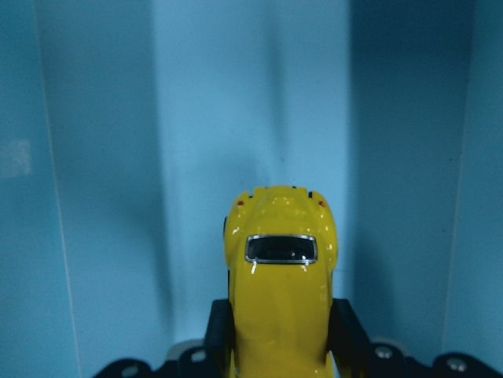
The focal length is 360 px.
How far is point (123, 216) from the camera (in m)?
0.200
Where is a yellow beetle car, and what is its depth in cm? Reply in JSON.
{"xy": [280, 234], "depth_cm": 14.4}
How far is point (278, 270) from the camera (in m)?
0.141
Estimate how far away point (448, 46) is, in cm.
17.9
